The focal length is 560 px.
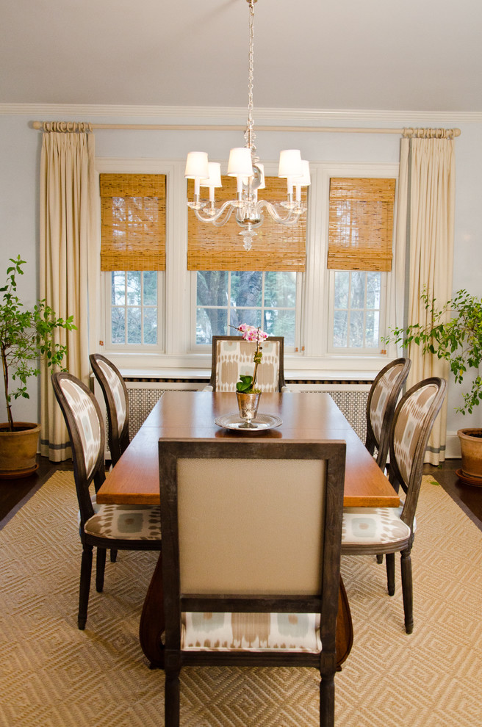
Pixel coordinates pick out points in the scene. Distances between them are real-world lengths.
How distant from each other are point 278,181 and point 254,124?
1.50ft

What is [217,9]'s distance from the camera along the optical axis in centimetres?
277

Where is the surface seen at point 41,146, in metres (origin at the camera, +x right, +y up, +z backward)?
(-1.57, 1.71, -4.42)

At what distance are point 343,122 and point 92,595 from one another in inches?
148

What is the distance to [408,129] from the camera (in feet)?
14.1

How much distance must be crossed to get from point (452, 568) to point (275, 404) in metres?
1.22

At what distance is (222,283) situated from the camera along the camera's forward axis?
463 cm

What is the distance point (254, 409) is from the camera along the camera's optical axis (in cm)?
255

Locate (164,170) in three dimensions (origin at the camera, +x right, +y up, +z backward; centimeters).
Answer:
(-61, 152, -443)

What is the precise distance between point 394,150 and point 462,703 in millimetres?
3795

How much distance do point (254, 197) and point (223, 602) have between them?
178 cm

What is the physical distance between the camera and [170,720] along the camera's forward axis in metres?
1.53

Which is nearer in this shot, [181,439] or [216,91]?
[181,439]

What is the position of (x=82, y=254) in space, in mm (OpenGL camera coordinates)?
(-1238, 853, -4395)

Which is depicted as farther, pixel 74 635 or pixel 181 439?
pixel 74 635

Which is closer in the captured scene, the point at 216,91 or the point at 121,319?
the point at 216,91

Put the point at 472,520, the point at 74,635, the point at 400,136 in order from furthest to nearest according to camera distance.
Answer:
the point at 400,136
the point at 472,520
the point at 74,635

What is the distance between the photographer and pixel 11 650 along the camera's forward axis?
2182mm

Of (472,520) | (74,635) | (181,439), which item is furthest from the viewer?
(472,520)

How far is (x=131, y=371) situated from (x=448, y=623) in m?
2.91

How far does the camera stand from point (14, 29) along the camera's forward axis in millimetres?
3047

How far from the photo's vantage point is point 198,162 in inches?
99.9

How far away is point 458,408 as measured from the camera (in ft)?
14.9
